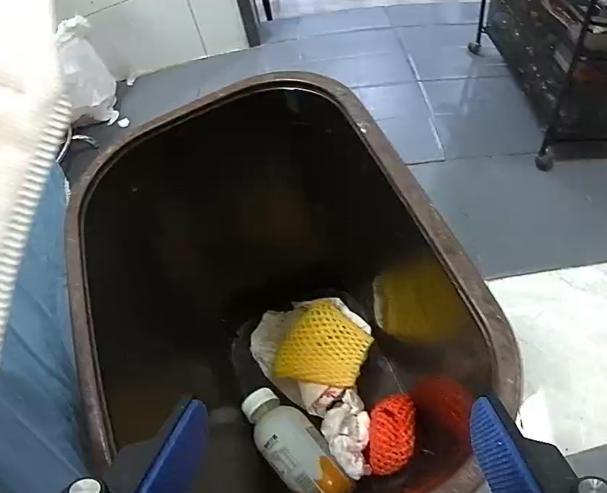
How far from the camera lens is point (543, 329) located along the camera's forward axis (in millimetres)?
691

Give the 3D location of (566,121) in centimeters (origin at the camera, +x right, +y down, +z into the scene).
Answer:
(54.3, -27.9, 79.7)

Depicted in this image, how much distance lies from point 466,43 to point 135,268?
1.199m

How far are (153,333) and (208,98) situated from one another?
0.186m

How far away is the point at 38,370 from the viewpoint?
0.226 metres

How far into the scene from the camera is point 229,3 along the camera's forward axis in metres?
1.157

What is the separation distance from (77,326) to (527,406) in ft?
2.200

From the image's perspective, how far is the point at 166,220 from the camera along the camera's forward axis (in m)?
0.365

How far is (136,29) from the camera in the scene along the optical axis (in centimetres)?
118.4

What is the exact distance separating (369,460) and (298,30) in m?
1.296

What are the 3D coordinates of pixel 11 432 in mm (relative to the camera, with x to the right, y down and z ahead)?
(-144, 84, 167)

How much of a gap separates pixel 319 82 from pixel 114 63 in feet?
4.126

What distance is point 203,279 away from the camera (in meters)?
0.449

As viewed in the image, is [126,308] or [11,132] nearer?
[11,132]

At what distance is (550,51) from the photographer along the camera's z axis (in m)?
0.759

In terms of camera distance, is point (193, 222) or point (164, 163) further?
point (193, 222)

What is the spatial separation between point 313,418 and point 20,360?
30.9 cm

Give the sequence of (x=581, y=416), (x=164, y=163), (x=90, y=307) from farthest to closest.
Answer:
(x=581, y=416), (x=164, y=163), (x=90, y=307)

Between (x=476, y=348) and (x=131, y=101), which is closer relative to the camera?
(x=476, y=348)

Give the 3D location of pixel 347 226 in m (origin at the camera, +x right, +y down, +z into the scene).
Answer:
(0.038, -0.018, 0.387)

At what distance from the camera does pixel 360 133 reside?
26.7cm

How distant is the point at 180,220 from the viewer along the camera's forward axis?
0.375 m

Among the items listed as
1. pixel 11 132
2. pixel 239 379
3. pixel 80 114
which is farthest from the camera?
pixel 80 114
